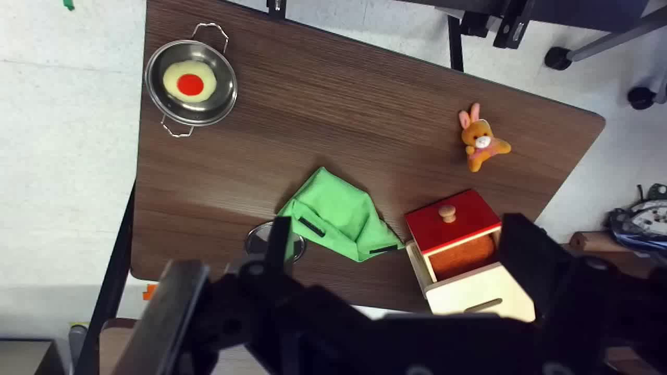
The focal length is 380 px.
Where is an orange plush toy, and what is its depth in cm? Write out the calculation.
Position in the image: (485, 146)
Edge pixels: (462, 111), (489, 156)
Apparent size = sqrt((489 - 462)^2 + (156 - 111)^2) = 52 px
Real size: about 7.4 cm
Depth = focal length * real size / apparent size = 380 * 7.4 / 52 = 54.1 cm
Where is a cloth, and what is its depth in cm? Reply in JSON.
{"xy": [330, 207], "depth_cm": 55.8}
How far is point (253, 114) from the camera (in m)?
0.487
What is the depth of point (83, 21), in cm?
100.8
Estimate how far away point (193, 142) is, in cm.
50.1
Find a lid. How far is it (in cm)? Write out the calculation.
Position in the image: (439, 235)
Edge pixels: (413, 236), (490, 207)
Apparent size = sqrt((490 - 413)^2 + (236 - 207)^2) = 82 px
Real size: about 11.7 cm
Depth = focal length * real size / apparent size = 380 * 11.7 / 82 = 54.2 cm
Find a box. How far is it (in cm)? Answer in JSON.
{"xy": [469, 284], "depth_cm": 53.7}
